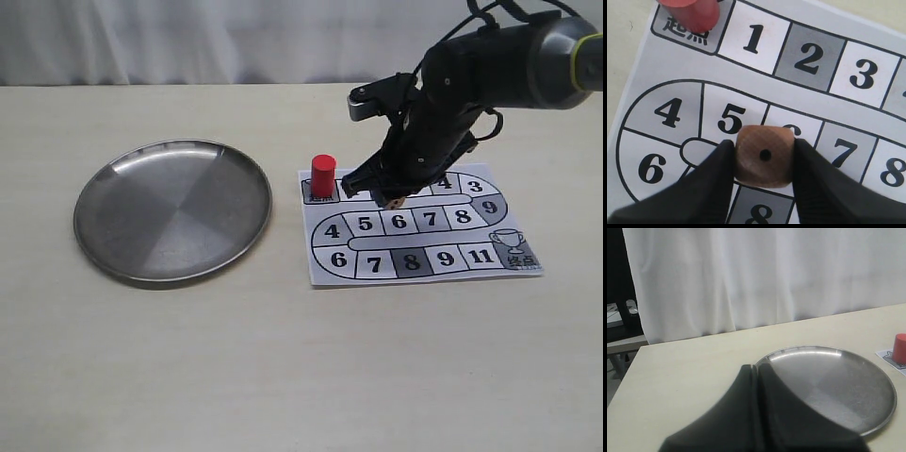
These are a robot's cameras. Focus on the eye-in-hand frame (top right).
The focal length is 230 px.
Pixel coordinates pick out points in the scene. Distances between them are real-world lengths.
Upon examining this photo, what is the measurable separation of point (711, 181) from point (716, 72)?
4.65 inches

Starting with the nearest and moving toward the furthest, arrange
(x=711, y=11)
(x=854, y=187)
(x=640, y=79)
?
(x=854, y=187) → (x=711, y=11) → (x=640, y=79)

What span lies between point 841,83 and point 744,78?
7.9 centimetres

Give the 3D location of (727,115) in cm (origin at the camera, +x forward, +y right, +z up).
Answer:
(18.3, -2.3, -1.0)

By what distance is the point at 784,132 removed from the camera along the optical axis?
4.56 inches

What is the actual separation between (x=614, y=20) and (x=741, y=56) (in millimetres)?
100

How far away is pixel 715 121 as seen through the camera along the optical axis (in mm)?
183

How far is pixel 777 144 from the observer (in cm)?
11.3

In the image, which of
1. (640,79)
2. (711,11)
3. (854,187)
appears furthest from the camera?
(640,79)

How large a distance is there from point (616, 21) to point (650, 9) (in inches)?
1.08

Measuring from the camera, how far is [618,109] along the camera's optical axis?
179 millimetres

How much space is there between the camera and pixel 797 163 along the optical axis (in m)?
0.107

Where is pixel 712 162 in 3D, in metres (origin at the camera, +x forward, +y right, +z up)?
(0.090, -0.017, -0.023)

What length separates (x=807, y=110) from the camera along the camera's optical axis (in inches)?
7.32

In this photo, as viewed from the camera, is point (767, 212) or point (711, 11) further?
point (767, 212)

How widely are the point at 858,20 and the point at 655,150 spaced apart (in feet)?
0.625

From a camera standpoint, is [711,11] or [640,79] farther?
[640,79]

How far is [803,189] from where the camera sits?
0.098 metres

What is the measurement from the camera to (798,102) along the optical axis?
18.6cm

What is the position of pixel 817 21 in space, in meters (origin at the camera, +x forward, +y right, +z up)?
(0.185, 0.049, 0.065)

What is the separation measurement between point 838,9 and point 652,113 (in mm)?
168

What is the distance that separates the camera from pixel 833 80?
0.612 feet

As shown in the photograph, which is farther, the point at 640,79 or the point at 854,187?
the point at 640,79
